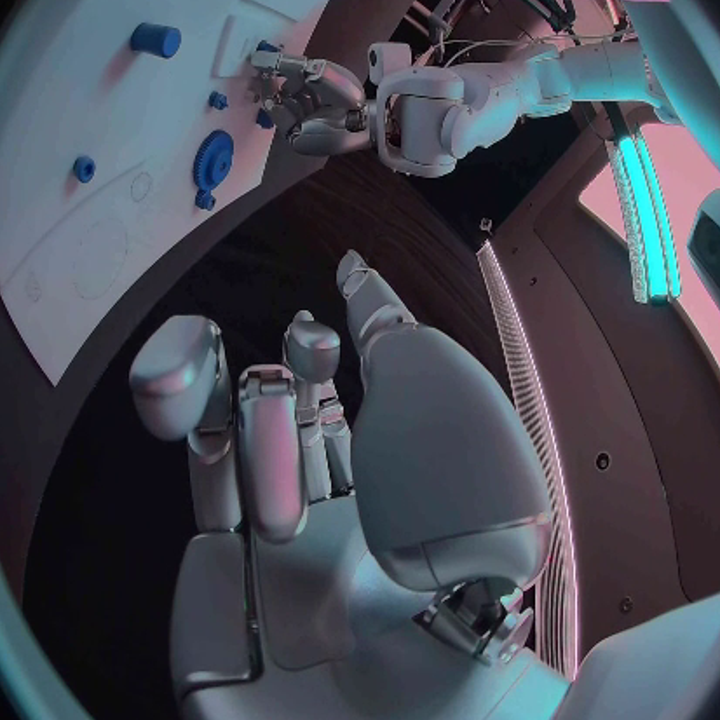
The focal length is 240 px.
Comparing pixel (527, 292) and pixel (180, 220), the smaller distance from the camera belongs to pixel (180, 220).
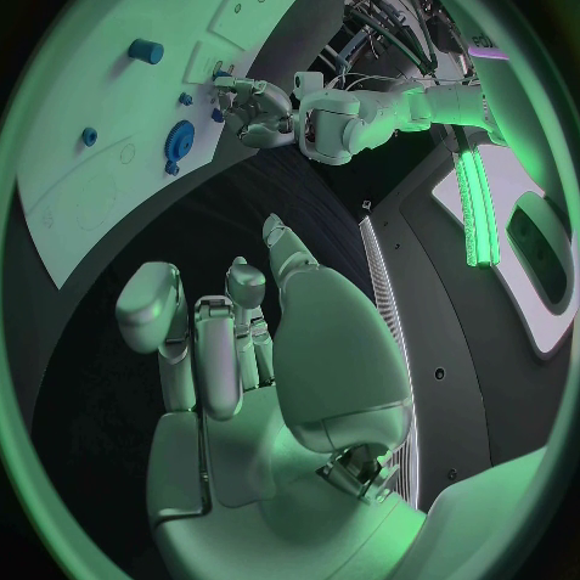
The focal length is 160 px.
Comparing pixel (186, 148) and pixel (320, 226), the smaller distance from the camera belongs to pixel (186, 148).
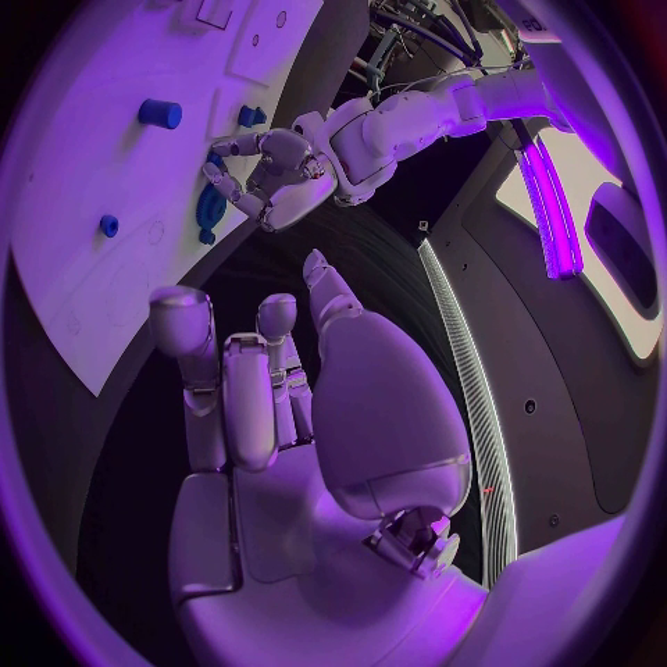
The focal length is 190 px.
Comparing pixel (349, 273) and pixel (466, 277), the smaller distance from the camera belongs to pixel (349, 273).
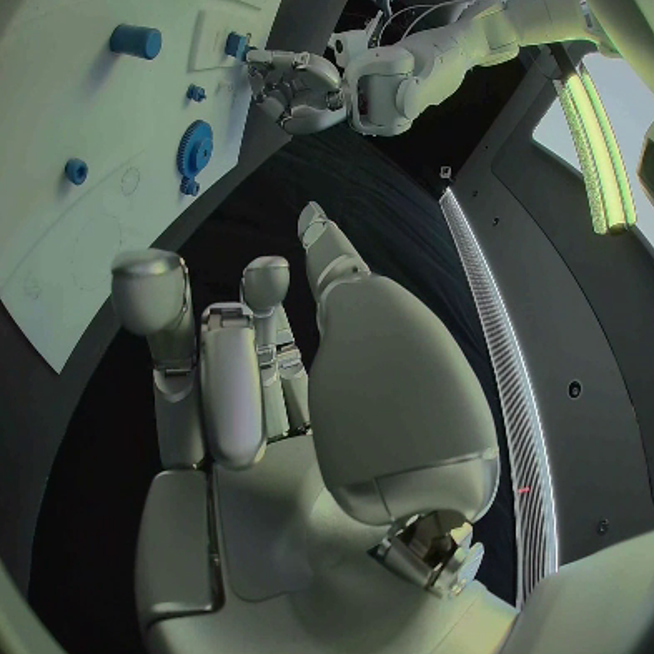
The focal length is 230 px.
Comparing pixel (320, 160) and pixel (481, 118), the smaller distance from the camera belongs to pixel (320, 160).
